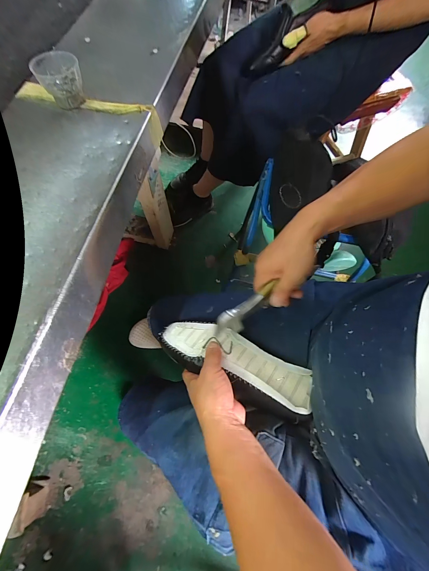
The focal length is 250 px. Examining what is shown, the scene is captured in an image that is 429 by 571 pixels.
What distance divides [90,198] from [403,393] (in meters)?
0.409

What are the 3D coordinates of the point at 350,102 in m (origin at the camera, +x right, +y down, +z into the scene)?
(0.400, -0.538, 0.739)

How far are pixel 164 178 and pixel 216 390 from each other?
117.6cm

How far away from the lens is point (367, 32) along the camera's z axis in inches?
24.66

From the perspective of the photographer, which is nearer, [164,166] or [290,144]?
[290,144]

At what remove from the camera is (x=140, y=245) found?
1050mm

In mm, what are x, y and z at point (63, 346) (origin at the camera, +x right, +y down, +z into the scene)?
(-172, 69, 287)

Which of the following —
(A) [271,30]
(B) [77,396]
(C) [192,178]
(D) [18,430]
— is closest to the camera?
(D) [18,430]

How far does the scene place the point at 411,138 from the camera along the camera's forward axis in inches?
12.47

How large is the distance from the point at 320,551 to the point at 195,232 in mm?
1022

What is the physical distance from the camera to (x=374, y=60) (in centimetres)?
65.6

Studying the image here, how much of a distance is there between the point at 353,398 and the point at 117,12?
807 millimetres

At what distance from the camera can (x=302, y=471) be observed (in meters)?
0.327

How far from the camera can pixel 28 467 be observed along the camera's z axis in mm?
259

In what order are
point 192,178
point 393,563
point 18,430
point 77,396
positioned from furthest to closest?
point 192,178, point 77,396, point 393,563, point 18,430

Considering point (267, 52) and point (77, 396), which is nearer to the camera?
point (267, 52)

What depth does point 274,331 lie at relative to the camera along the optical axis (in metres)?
0.413

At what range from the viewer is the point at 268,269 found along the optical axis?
35.0cm

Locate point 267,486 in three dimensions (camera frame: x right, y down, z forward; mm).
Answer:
(52, 198, 248)

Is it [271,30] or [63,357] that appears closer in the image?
[63,357]

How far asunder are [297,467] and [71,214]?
44.4 centimetres

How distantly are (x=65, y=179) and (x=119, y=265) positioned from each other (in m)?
0.706

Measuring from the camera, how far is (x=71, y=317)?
29.4 centimetres
